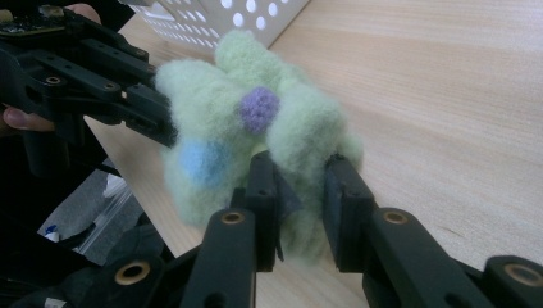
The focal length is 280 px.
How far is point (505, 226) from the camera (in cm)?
10.1
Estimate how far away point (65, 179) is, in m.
1.42
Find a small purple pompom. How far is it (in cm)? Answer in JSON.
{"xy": [259, 108], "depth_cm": 9.0}
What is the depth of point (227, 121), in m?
0.10
